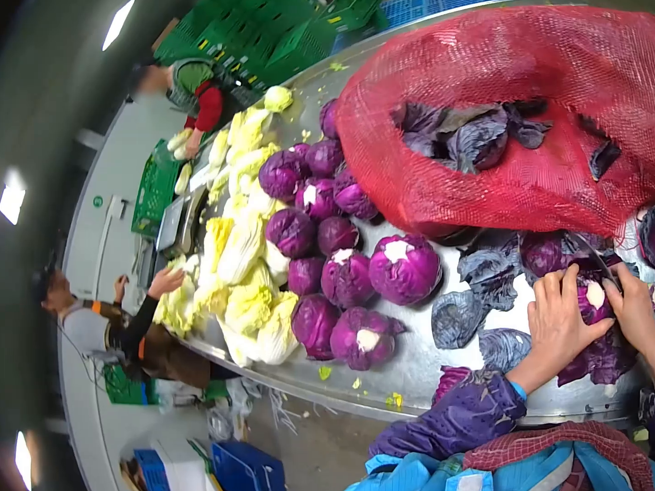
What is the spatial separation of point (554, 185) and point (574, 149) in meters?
0.079

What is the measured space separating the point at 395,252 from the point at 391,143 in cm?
17.3

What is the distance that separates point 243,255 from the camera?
62.0 centimetres

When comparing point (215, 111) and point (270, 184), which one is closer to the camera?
point (270, 184)

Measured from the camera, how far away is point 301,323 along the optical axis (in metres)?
0.525

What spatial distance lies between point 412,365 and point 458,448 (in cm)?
23.0

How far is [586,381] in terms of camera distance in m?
0.255

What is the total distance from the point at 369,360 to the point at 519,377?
249mm

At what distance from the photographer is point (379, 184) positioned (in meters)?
0.475

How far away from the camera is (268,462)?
1371 millimetres

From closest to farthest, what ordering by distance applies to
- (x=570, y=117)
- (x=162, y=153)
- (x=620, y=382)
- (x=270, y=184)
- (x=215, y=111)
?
(x=620, y=382)
(x=570, y=117)
(x=270, y=184)
(x=215, y=111)
(x=162, y=153)

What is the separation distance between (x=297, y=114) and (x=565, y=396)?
110.3 centimetres

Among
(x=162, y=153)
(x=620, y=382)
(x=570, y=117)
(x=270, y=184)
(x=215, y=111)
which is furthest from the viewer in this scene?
(x=162, y=153)

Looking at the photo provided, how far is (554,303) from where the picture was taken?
0.846 feet

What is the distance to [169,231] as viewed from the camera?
1.218 m

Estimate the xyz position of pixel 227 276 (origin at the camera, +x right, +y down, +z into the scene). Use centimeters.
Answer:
(-23.5, 6.8, 62.3)

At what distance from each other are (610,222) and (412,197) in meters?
0.325

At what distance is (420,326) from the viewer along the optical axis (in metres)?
0.477

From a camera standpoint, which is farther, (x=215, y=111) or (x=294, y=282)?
(x=215, y=111)

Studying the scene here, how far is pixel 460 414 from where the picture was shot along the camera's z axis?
257mm

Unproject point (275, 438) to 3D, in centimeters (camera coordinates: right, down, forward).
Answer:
(-40.0, 123.1, 150.5)

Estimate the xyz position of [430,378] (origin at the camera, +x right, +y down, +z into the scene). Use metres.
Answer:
(0.175, 0.237, 0.433)
